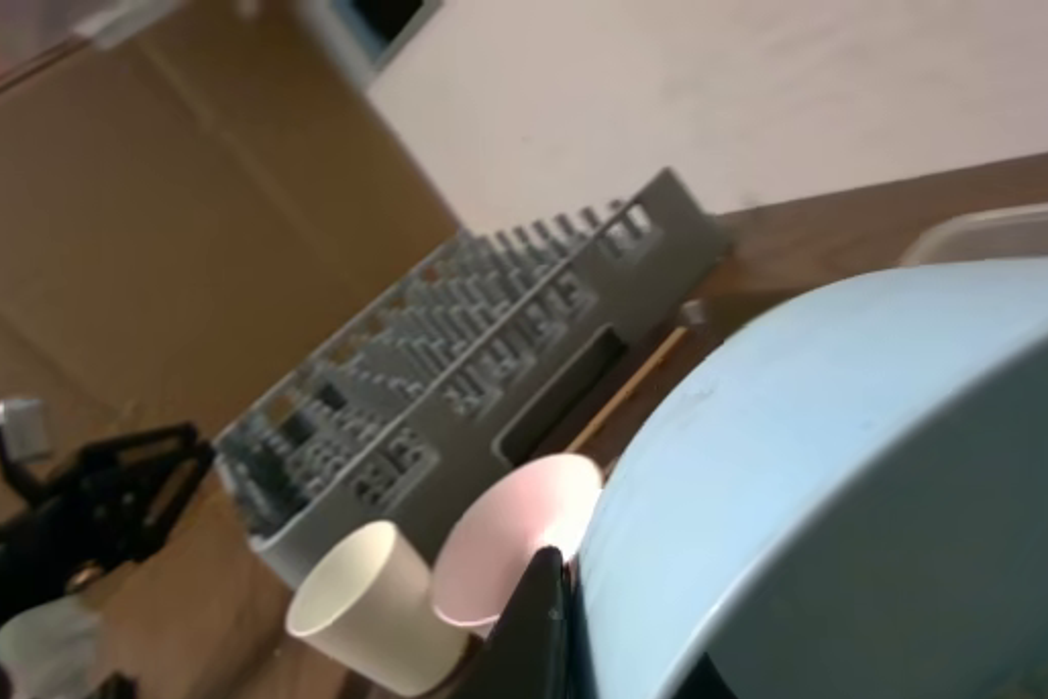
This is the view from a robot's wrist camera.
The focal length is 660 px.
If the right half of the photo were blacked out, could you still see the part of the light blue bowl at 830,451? no
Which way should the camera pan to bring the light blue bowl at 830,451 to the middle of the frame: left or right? right
